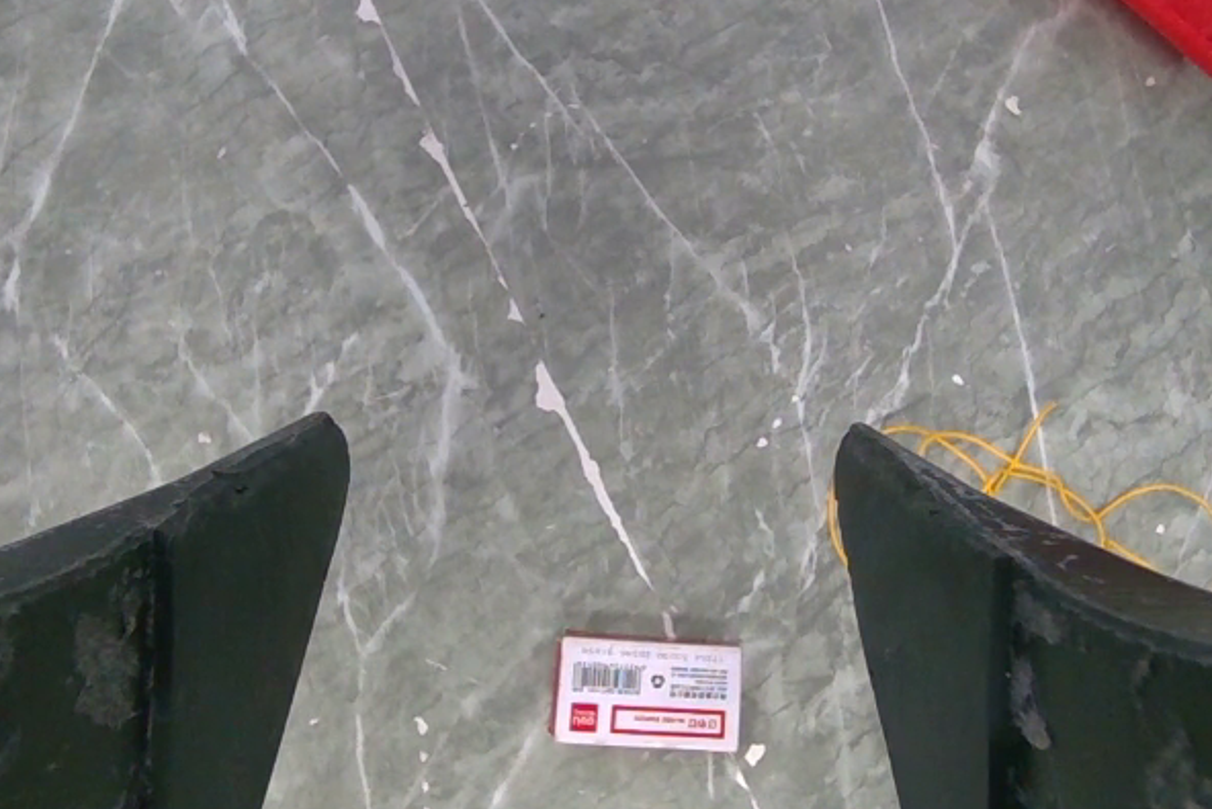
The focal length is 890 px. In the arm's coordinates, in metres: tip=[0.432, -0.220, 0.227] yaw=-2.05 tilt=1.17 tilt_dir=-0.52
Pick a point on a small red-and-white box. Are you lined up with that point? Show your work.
Small red-and-white box: pixel (647, 695)
Going straight down, the gripper lands at: (551, 526)
Error right in the image ≈ 0.037 m
Error up in the image ≈ -0.062 m
Image right, in the arm's axes = (cos(yaw), sin(yaw)) = (cos(-2.05), sin(-2.05)) = (-0.461, -0.887)
Image up, in the arm's axes = (-sin(yaw), cos(yaw)) = (0.887, -0.461)
Move = error right × image right + error up × image up = 0.037 × (-0.461, -0.887) + (-0.062) × (0.887, -0.461) = (-0.072, -0.004) m
Goal = tip + move = (0.432, -0.220) + (-0.072, -0.004) = (0.360, -0.224) m
Length of the move = √((-0.072)² + (-0.004)²) = 0.072 m
Lined up (within 0.02 m)? 0.072 ≥ 0.02, so no
